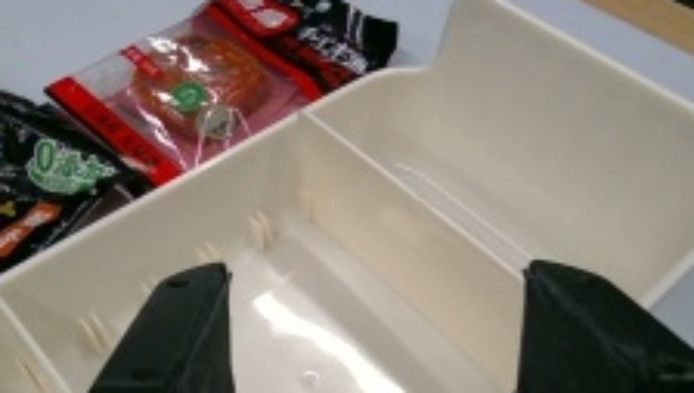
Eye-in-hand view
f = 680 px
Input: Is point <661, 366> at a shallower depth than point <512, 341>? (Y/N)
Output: Y
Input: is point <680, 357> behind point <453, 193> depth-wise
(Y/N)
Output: N
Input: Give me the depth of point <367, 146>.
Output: around 0.293 m
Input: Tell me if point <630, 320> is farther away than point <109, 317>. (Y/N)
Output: N
